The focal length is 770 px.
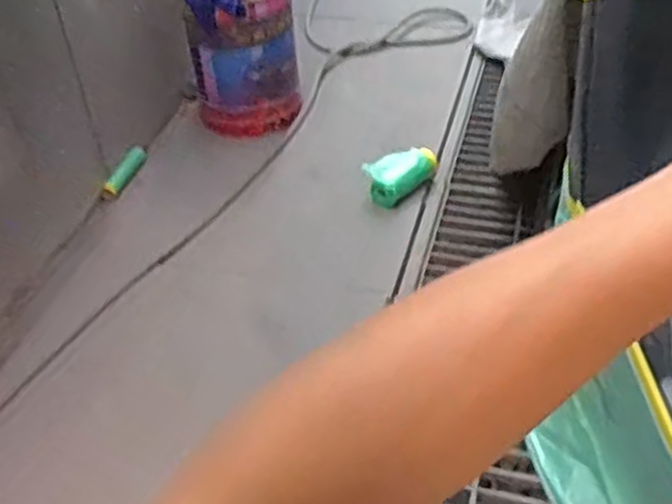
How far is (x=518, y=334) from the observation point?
275mm

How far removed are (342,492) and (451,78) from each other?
1.787 m

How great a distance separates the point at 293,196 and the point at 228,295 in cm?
28.0

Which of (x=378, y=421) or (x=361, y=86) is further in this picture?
(x=361, y=86)

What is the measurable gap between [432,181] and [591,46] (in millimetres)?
948

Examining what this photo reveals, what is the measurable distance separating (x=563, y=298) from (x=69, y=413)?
4.036 ft

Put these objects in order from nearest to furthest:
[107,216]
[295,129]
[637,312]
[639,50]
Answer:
[637,312] < [639,50] < [107,216] < [295,129]

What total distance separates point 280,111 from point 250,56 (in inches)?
6.44

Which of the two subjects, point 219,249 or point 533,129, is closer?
point 533,129

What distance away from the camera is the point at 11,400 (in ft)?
4.129

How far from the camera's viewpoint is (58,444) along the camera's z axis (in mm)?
1321

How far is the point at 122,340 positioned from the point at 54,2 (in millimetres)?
633

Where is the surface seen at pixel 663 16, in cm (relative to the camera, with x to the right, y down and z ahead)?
(27.6, -19.9, 64.8)

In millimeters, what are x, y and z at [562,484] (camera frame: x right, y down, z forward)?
(275, 283, 924)

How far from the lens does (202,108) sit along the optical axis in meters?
1.791

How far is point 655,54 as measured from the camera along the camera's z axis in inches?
26.07

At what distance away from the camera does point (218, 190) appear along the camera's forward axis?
1731mm

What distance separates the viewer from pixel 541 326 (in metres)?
0.273

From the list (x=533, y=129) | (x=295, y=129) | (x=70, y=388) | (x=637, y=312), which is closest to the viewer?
(x=637, y=312)

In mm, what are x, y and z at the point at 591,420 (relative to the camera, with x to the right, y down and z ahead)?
(294, 194, 877)

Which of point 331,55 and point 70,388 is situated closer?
point 70,388

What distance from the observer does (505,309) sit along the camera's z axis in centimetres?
28.1

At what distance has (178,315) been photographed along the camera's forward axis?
5.039ft
